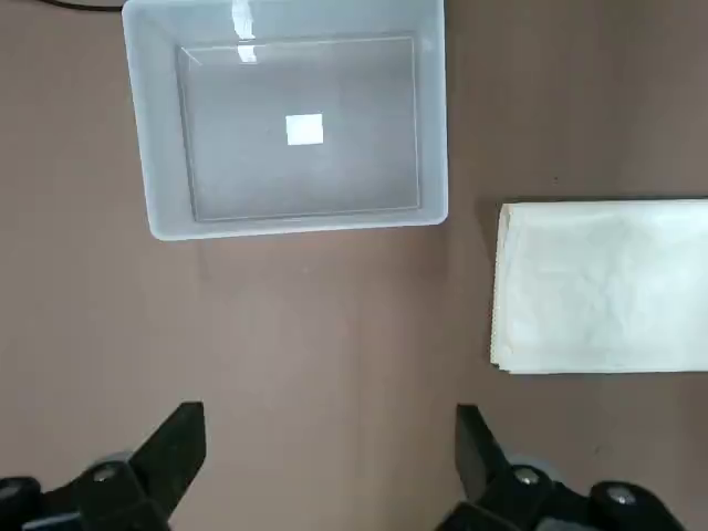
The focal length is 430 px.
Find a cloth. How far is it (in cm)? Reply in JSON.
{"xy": [601, 282], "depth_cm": 56.8}
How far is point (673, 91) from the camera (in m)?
0.540
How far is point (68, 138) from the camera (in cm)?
54.0
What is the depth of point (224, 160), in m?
0.550
